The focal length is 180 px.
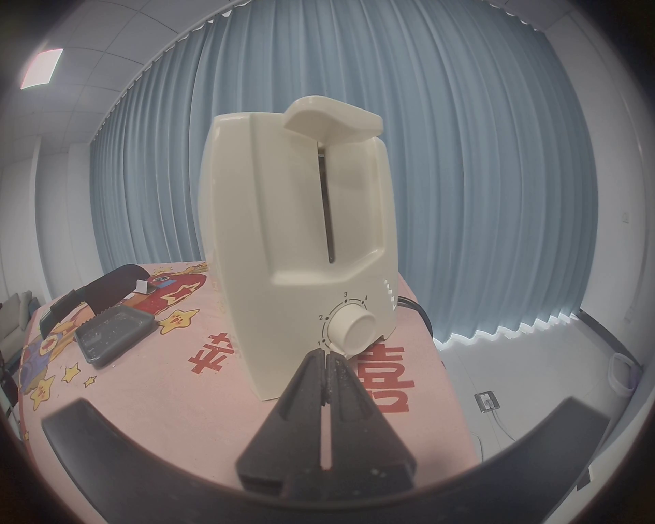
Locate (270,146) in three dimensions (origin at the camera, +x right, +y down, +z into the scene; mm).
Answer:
(-25, -51, 68)

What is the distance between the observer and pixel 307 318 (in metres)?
0.088

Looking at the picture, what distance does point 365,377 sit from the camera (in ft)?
0.350

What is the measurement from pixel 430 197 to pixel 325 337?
919 mm

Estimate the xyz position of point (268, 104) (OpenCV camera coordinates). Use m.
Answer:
(-0.317, -0.850, 0.731)

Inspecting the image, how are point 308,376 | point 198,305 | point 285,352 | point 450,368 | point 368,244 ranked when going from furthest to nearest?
point 450,368, point 198,305, point 368,244, point 285,352, point 308,376

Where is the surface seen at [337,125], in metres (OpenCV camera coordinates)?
(0.004, -0.059, 0.065)

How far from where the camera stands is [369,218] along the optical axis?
4.20 inches

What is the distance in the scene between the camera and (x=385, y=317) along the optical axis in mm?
128

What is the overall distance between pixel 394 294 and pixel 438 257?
915mm

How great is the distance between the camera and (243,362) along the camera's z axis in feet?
0.266

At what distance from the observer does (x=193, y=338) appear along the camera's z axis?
0.486 ft

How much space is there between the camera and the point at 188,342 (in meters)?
0.141

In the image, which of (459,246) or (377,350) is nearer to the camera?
(377,350)

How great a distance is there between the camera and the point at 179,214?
100.5 centimetres

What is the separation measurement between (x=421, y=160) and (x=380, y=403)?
0.971 m

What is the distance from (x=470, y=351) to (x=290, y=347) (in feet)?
4.289

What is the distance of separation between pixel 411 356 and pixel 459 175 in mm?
993

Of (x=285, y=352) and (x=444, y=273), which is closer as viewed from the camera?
(x=285, y=352)

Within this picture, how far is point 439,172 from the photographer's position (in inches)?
28.85

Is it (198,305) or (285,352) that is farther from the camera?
(198,305)

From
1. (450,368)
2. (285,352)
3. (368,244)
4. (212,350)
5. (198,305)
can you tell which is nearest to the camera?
(285,352)

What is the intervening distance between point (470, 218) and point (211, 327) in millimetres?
1099
